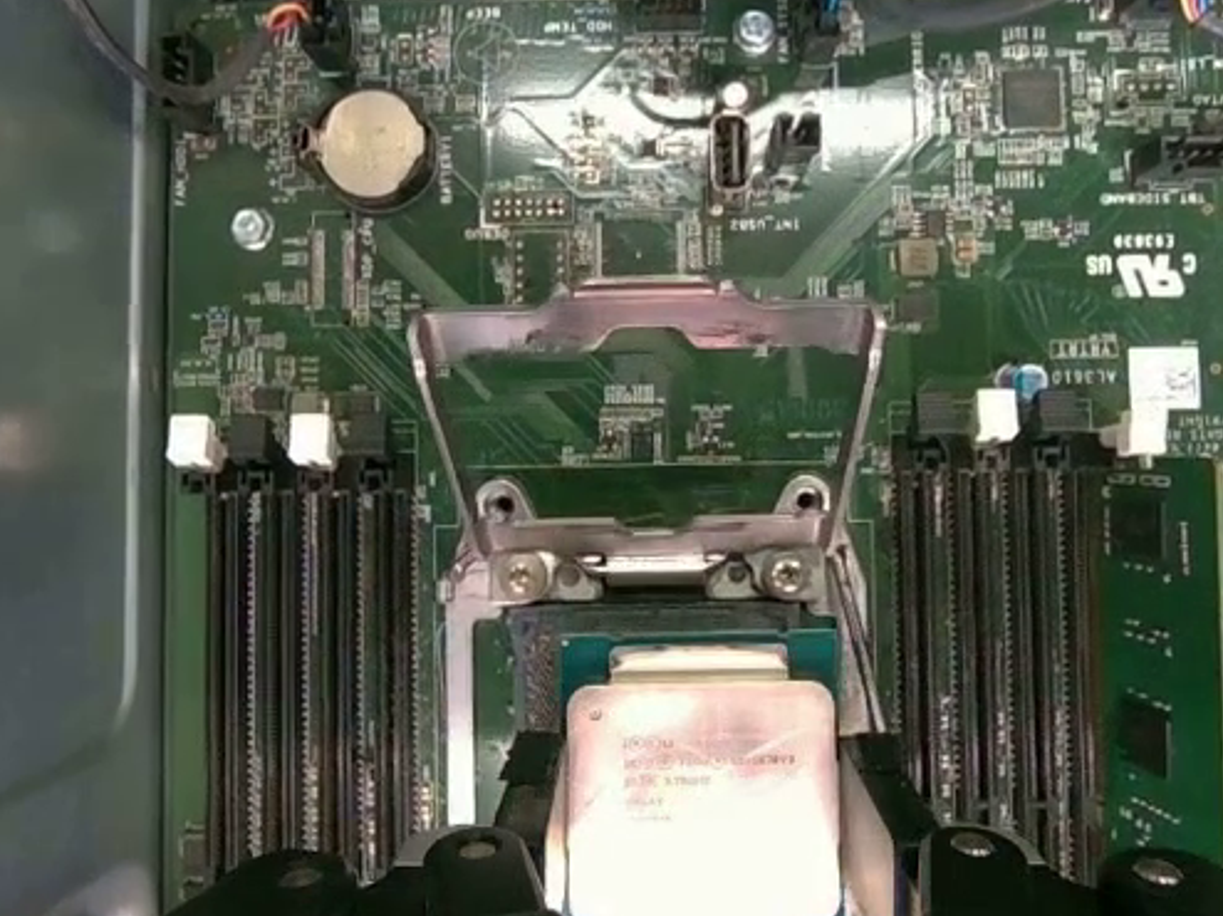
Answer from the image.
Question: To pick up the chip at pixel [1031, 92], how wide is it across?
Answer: 0.5 in

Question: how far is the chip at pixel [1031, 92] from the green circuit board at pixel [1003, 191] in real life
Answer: 0.8 in

